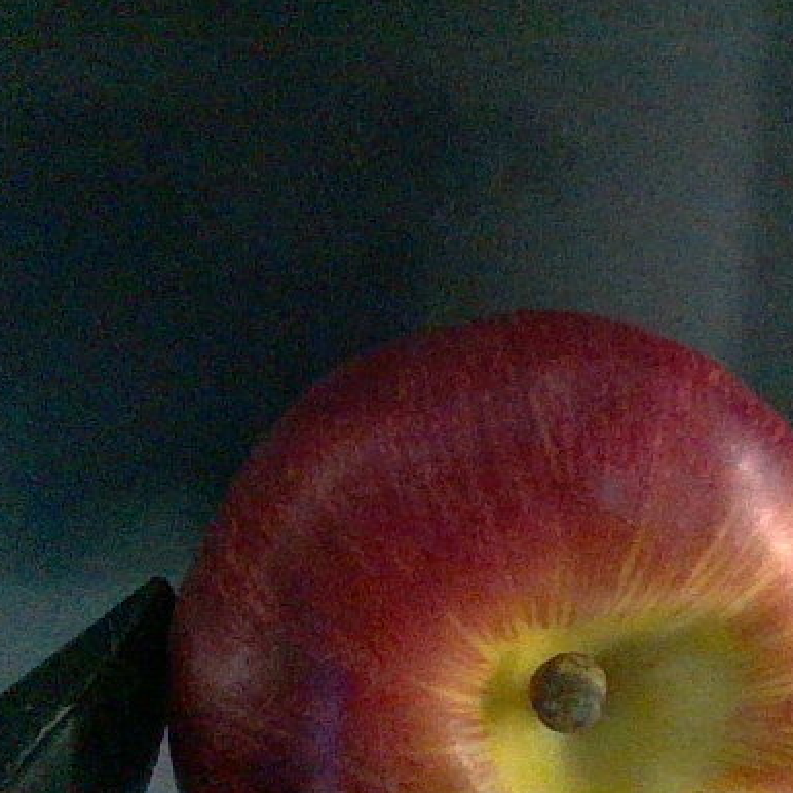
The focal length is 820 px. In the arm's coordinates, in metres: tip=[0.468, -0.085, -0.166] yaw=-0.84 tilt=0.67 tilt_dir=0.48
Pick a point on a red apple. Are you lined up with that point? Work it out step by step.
Red apple: pixel (529, 637)
Spot straight below the gripper: (510, 614)
Gap right in the picture ≈ -0.006 m (as if seen from straight overhead; perspective puts the point's pixel right of the landing spot)
Gap up in the picture ≈ 0.000 m
Picture right, in the arm's axes = (cos(yaw), sin(yaw)) = (cos(-0.84), sin(-0.84)) = (0.667, -0.745)
Picture up, in the arm's axes = (-sin(yaw), cos(yaw)) = (0.745, 0.667)
Move = gap right × picture right + gap up × picture up = -0.006 × (0.667, -0.745) + 0.000 × (0.745, 0.667) = (-0.004, 0.004) m
New position = tip + move = (0.468, -0.085) + (-0.004, 0.004) = (0.464, -0.081) m
Distance to move = √((-0.004)² + 0.004²) = 0.006 m
Lined up (within 0.02 m)? 0.006 < 0.02, so yes
